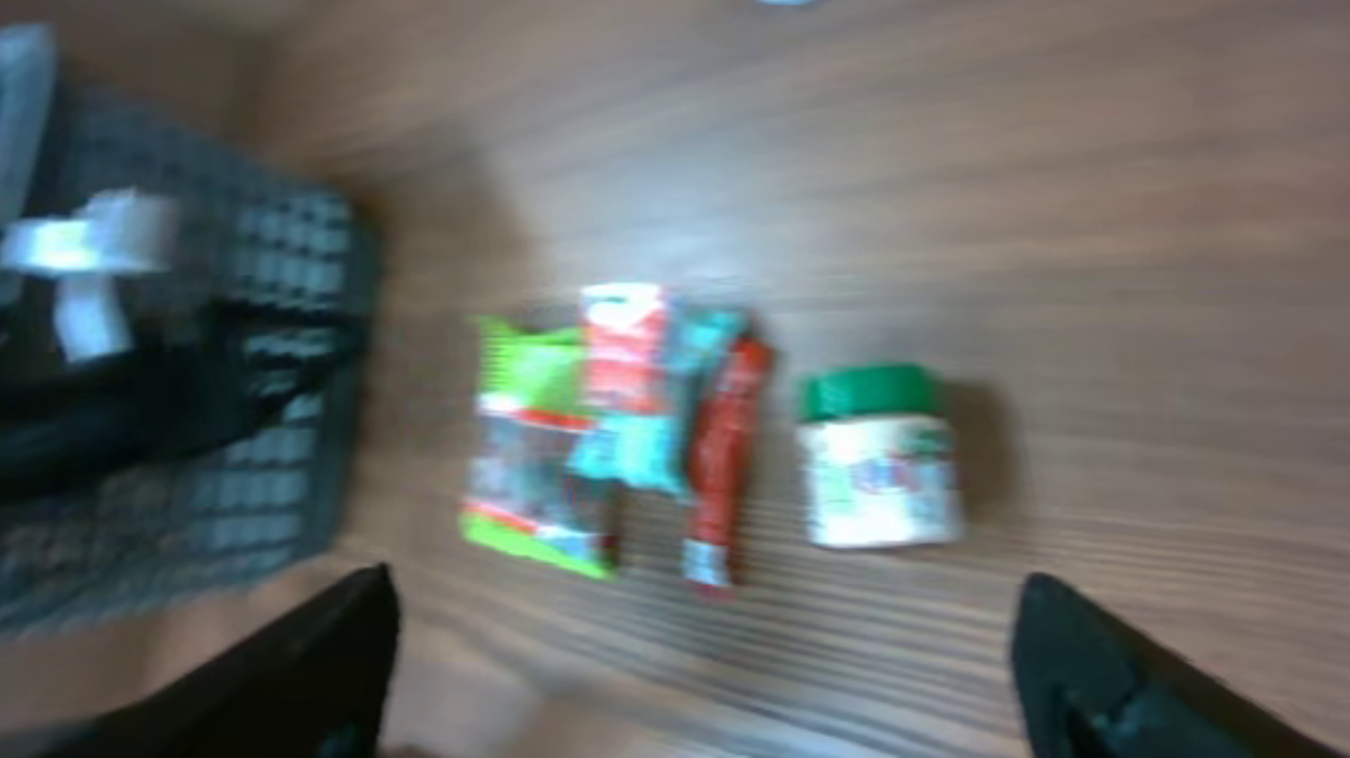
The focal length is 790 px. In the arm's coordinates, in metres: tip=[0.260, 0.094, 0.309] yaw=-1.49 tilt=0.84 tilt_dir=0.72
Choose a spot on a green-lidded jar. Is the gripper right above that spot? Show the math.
Green-lidded jar: at (875, 435)
Spot straight below the gripper: (1095, 526)
Gap right in the picture ~ -0.080 m
Gap up in the picture ~ 0.041 m
Picture right, in the arm's axes = (cos(yaw), sin(yaw)) = (cos(-1.49), sin(-1.49)) = (0.081, -0.997)
Picture up, in the arm's axes = (-sin(yaw), cos(yaw)) = (0.997, 0.081)
Move = gap right * picture right + gap up * picture up = -0.080 * (0.081, -0.997) + 0.041 * (0.997, 0.081) = (0.034, 0.083) m
New position = tip + move = (0.260, 0.094) + (0.034, 0.083) = (0.294, 0.177) m
Length of the move = sqrt(0.034**2 + 0.083**2) = 0.090 m
Lined up (within 0.02 m)? 0.090 >= 0.02, so no
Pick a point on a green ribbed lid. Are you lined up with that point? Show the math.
Green ribbed lid: at (887, 387)
Spot straight below the gripper: (1095, 526)
Gap right in the picture ~ -0.074 m
Gap up in the picture ~ 0.062 m
Picture right, in the arm's axes = (cos(yaw), sin(yaw)) = (cos(-1.49), sin(-1.49)) = (0.081, -0.997)
Picture up, in the arm's axes = (-sin(yaw), cos(yaw)) = (0.997, 0.081)
Move = gap right * picture right + gap up * picture up = -0.074 * (0.081, -0.997) + 0.062 * (0.997, 0.081) = (0.056, 0.079) m
New position = tip + move = (0.260, 0.094) + (0.056, 0.079) = (0.316, 0.173) m
Length of the move = sqrt(0.056**2 + 0.079**2) = 0.097 m
Lined up (within 0.02 m)? 0.097 >= 0.02, so no
